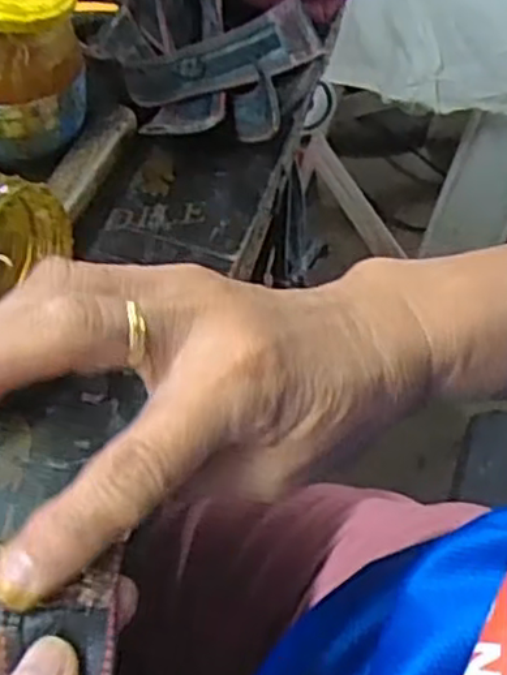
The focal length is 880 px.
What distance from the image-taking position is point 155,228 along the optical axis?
0.42 m

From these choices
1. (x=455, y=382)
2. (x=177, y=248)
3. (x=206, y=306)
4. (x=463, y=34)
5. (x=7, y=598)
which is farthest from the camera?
(x=463, y=34)

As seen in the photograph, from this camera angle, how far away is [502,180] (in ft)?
3.49

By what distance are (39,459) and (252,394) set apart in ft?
0.44

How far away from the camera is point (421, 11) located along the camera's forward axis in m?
0.96

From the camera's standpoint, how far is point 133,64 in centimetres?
46.7

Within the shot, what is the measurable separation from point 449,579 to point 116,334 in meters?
0.13

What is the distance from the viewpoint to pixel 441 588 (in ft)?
0.91

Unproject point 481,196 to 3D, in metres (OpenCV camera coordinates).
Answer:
(0.281, -0.176, 1.094)

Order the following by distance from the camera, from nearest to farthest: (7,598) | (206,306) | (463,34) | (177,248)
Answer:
(7,598)
(206,306)
(177,248)
(463,34)

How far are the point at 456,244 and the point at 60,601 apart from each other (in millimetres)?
986

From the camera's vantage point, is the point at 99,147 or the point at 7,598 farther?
the point at 99,147

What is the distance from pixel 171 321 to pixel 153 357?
0.037 feet

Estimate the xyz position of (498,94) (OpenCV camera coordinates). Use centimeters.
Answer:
(26.2, -26.2, 94.6)

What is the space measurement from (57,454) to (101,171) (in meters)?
0.14

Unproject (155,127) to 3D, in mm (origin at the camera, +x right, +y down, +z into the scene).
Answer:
(-48, -104, 426)

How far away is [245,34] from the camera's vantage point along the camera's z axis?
46.8 cm

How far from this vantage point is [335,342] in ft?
0.88

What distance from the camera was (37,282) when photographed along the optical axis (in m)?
0.25

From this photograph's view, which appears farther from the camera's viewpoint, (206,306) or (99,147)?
(99,147)

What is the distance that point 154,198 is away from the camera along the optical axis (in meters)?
0.43

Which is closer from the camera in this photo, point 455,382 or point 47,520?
point 47,520

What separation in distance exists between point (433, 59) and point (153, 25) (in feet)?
1.82
